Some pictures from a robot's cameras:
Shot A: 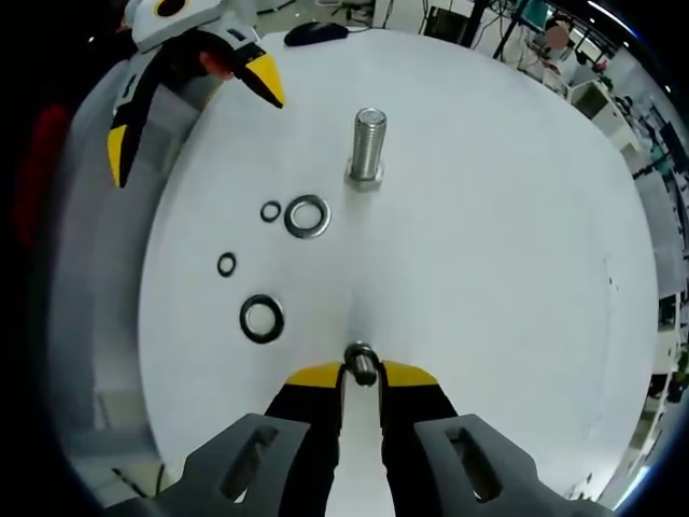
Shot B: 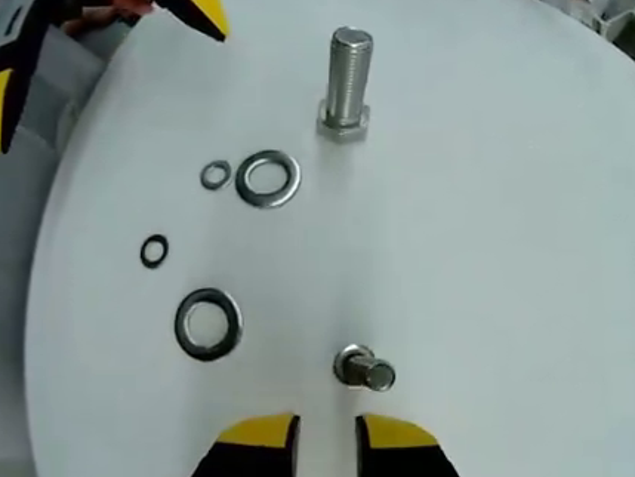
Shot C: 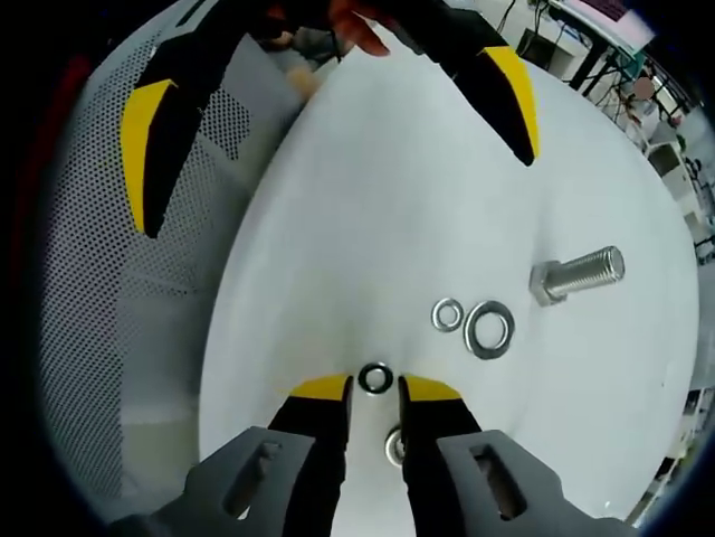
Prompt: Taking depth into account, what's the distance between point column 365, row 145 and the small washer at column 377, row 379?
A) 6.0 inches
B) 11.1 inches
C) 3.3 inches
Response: A)

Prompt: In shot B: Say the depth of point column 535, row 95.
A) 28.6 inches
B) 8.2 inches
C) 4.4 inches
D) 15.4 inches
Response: B)

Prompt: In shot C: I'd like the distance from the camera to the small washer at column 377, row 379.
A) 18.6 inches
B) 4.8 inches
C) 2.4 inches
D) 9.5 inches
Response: B)

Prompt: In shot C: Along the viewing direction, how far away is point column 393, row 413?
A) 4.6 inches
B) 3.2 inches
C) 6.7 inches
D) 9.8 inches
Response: A)

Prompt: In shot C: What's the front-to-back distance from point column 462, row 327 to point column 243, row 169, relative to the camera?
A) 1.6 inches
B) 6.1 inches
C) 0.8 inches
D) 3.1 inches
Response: C)

